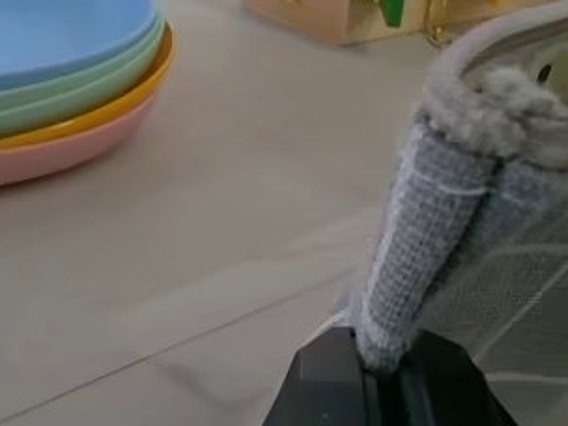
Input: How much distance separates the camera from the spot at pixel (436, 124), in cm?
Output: It's roughly 6.5 cm from the lens.
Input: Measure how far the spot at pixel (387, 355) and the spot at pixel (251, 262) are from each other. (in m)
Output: Roughly 0.206 m in a straight line.
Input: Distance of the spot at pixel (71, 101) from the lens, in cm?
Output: I'd estimate 28.9 cm.
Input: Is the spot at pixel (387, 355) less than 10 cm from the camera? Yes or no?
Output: Yes.
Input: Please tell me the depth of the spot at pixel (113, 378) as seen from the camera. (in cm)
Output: Roughly 22.3 cm from the viewpoint.
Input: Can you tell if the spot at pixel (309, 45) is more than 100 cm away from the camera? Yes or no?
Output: No.
